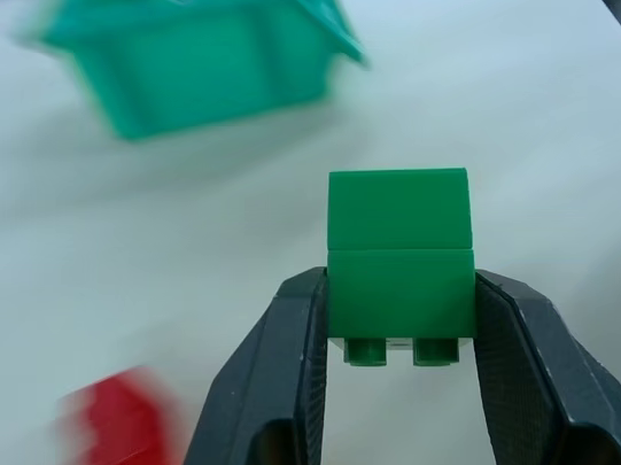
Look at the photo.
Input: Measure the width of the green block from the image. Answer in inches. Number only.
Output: 1.2
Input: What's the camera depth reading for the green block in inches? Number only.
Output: 3.7
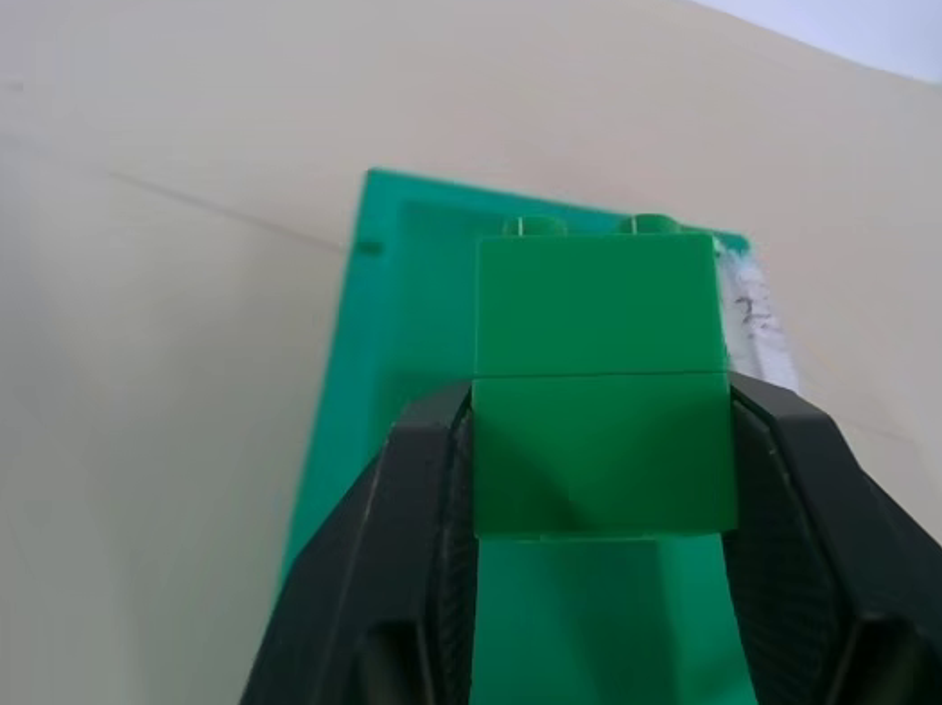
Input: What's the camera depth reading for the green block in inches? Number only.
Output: 3.4
